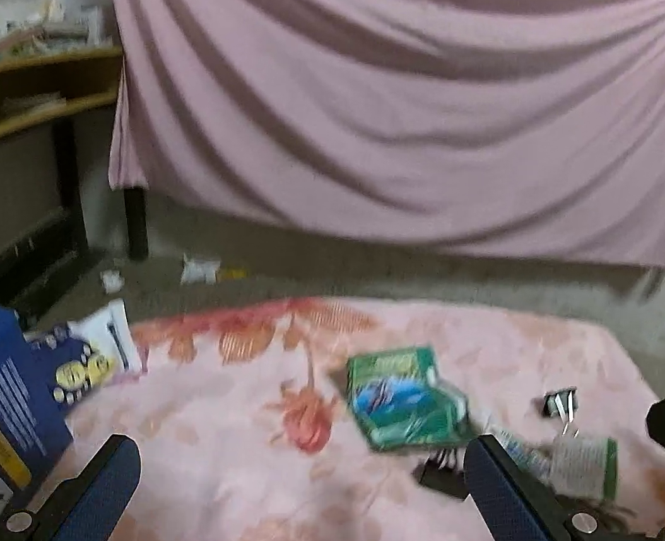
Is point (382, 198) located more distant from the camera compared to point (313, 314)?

yes

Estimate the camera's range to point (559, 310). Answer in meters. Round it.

It's 1.15 m away.

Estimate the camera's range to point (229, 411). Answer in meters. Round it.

The camera is 0.18 m from point (229, 411).

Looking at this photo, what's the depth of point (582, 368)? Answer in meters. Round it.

Looks like 0.25 m.

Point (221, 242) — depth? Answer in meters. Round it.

1.19 m from the camera.

